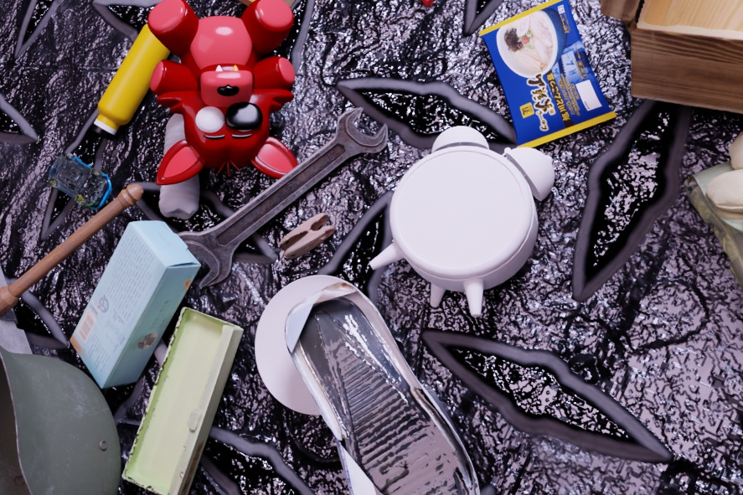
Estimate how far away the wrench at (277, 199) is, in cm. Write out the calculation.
Edge pixels: (200, 262), (386, 127)
Physical span across the view ≈ 24.0 cm
Span in the image = √((386 - 200)² + (262 - 127)²) = 230 px
Focal length ≈ 770 px
Distance from the camera = focal length × physical span / span in the image = 770 × 24.0 / 230 = 80.3 cm
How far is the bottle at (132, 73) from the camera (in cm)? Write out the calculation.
Edge pixels: (157, 38), (102, 130)
Physical span across the view ≈ 12.9 cm
Span in the image = √((157 - 102)² + (130 - 38)²) = 107 px
Distance from the camera = focal length × physical span / span in the image = 770 × 12.9 / 107 = 92.8 cm
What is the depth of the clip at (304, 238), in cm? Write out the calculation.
Edge pixels: (283, 256), (333, 225)
Physical span across the view ≈ 6.0 cm
Span in the image = √((333 - 283)² + (256 - 225)²) = 59 px
Distance from the camera = focal length × physical span / span in the image = 770 × 6.0 / 59 = 78.3 cm
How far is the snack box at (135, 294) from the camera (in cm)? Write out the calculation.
Edge pixels: (173, 231), (92, 377)
Physical span across the view ≈ 17.7 cm
Span in the image = √((173 - 92)² + (377 - 231)²) = 167 px
Distance from the camera = focal length × physical span / span in the image = 770 × 17.7 / 167 = 81.6 cm
